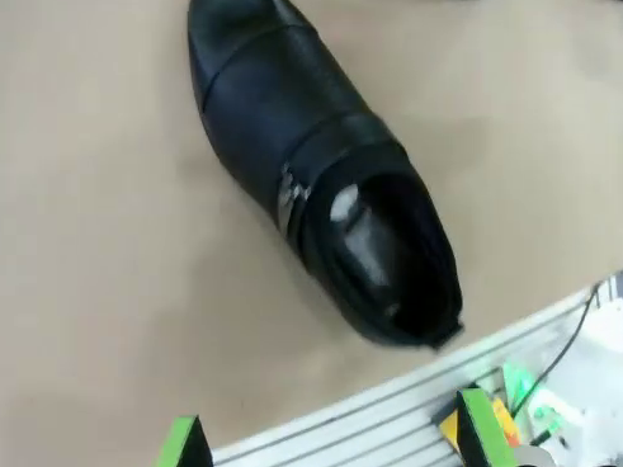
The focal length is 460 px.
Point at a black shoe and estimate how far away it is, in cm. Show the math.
Position in the image: (293, 132)
Opposite edges: (262, 205), (378, 119)
Apparent size = √((378 − 262)² + (205 − 119)²) = 144 px
Real size ≈ 8.2 cm
Distance = focal length × real size ÷ apparent size = 460 × 8.2 ÷ 144 = 26.2 cm
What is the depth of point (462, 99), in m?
0.334
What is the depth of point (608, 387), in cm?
47.6
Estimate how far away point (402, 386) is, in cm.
52.3
